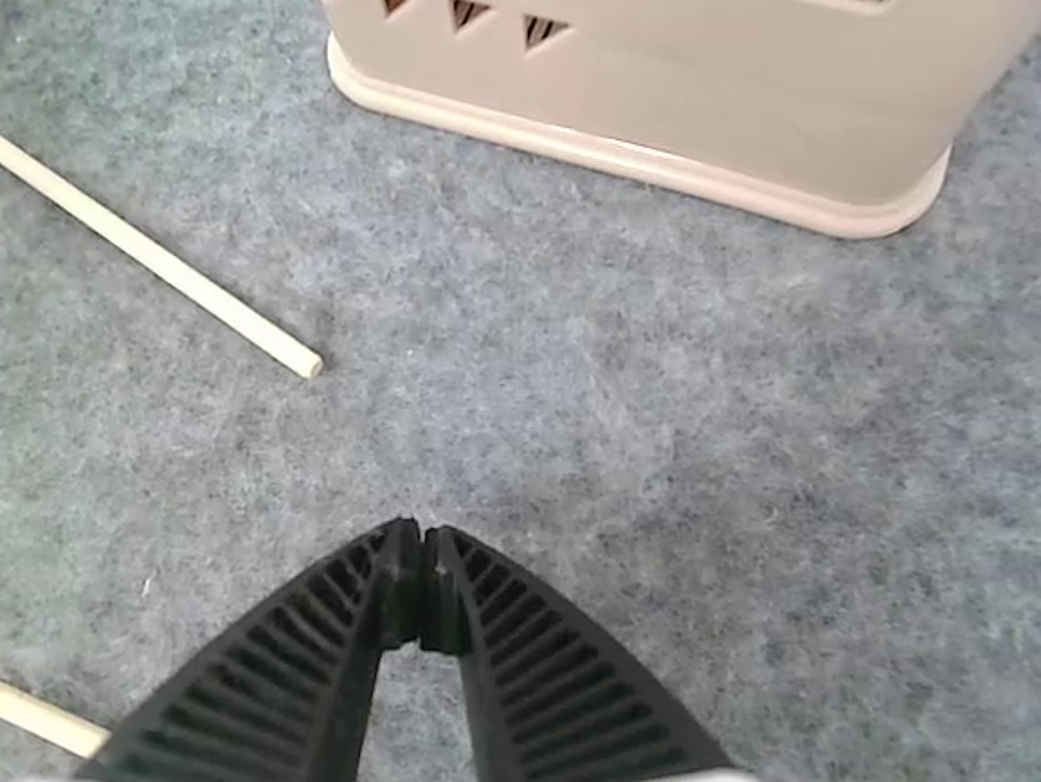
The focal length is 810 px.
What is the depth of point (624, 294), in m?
0.177
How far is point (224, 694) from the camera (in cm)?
8.7
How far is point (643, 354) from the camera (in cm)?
17.2
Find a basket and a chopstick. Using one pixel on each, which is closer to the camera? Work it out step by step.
Basket: pixel (649, 109), depth ≈ 16.8 cm
Chopstick: pixel (126, 242), depth ≈ 19.1 cm
Compare the depths: 16.8 < 19.1
Answer: basket
